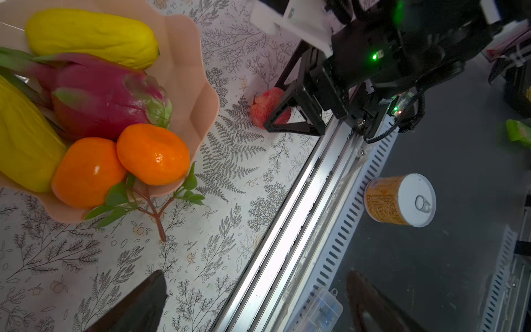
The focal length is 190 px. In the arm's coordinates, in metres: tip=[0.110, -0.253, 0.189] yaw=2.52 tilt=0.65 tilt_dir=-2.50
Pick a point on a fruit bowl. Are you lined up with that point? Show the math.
Fruit bowl: at (198, 95)
Spot straight below the gripper: (228, 230)
Gap right in the image ≈ -0.045 m
Gap up in the image ≈ 0.159 m
Image right, in the arm's axes = (cos(yaw), sin(yaw)) = (cos(2.52), sin(2.52)) = (-0.813, 0.582)
Image up, in the arm's axes = (-sin(yaw), cos(yaw)) = (-0.582, -0.813)
Move = gap right × image right + gap up × image up = -0.045 × (-0.813, 0.582) + 0.159 × (-0.582, -0.813) = (-0.056, -0.155) m
Goal = tip + move = (0.110, -0.253) + (-0.056, -0.155) = (0.054, -0.408) m
Length of the move = √((-0.056)² + (-0.155)²) = 0.165 m
Lined up (within 0.02 m)? 0.165 ≥ 0.02, so no
